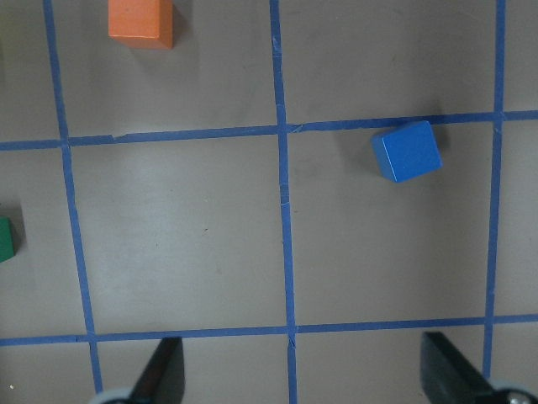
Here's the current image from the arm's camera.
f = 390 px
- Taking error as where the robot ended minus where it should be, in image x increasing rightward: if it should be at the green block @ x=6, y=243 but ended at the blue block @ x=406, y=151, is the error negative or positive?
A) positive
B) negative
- A
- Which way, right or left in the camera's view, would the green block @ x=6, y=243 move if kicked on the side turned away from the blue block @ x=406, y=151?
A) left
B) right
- B
